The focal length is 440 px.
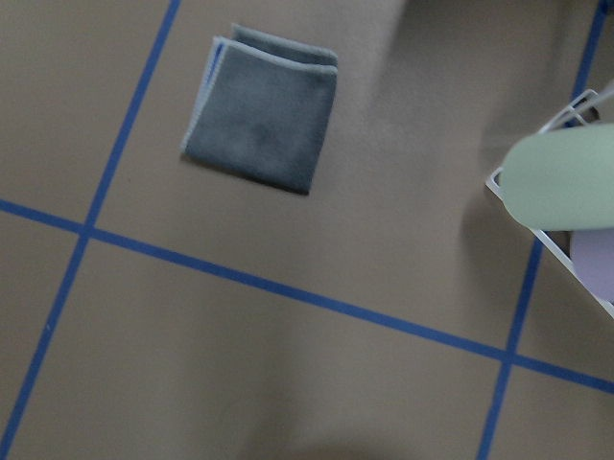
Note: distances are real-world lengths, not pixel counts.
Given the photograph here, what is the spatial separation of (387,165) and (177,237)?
0.205 m

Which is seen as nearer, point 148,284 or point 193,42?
point 148,284

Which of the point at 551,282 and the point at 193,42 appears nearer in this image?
the point at 551,282

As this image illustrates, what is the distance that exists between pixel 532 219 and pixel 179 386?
1.058ft

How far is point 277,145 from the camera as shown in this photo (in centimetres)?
40.5

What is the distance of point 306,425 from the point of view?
38.7cm

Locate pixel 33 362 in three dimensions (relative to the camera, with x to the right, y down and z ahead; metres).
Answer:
(-0.244, 0.119, 0.393)

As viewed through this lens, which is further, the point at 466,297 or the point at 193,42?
the point at 193,42

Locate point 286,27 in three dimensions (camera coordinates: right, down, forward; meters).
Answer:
(-0.021, -0.195, 0.429)

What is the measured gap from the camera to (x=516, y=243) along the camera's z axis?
1.327 feet

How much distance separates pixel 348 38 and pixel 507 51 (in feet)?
0.501

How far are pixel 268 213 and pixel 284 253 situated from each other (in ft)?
0.132

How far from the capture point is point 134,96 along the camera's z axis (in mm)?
421

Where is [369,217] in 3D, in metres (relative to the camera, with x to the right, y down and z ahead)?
(0.057, -0.011, 0.408)

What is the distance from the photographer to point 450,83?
0.423 metres

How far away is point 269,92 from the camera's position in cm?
41.2

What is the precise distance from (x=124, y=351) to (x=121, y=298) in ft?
0.153

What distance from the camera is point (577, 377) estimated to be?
39.1cm

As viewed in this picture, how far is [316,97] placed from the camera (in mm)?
410

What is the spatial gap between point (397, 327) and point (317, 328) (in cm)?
7.2

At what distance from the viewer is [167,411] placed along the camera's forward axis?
388mm
